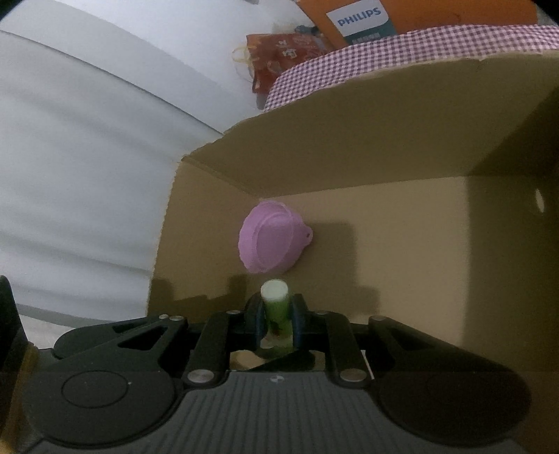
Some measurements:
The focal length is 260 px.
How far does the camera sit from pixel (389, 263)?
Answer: 184 millimeters
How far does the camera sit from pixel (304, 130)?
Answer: 160 millimeters
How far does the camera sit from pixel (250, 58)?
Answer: 743 millimeters
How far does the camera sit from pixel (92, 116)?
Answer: 708 millimeters
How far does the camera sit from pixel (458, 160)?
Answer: 141 millimeters
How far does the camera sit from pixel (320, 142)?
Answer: 169 millimeters
